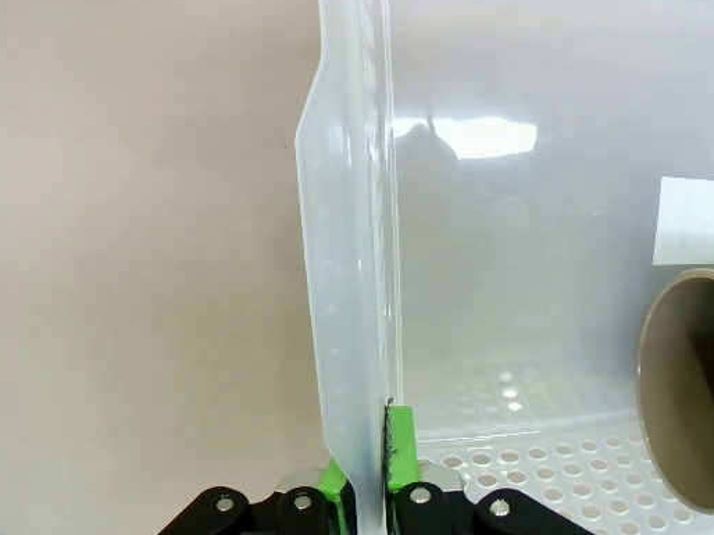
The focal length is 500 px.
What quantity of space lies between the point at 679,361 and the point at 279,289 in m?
0.18

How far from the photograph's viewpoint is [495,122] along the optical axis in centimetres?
18.0

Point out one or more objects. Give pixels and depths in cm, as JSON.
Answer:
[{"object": "basket", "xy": [350, 296], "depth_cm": 10.3}, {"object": "tan cup", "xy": [710, 393], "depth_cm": 18.0}]

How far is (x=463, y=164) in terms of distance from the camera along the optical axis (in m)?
0.19

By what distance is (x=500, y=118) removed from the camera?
179 millimetres

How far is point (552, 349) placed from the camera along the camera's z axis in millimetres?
206

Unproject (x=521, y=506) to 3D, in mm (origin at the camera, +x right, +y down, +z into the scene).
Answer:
(34, 49, 91)

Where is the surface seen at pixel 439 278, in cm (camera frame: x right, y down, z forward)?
(3.4, 0.4, 20.3)

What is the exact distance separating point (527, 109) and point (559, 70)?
20mm

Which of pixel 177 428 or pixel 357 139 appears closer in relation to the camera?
pixel 357 139

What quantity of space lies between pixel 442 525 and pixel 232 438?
0.18 metres

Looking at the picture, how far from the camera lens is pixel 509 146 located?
0.18 m

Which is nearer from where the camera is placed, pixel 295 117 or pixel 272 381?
pixel 295 117

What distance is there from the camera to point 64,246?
22.3 cm

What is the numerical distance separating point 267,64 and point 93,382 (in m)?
0.19

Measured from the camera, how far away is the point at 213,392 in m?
0.24

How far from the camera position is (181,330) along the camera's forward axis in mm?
228

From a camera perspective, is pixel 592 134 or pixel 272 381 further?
pixel 272 381
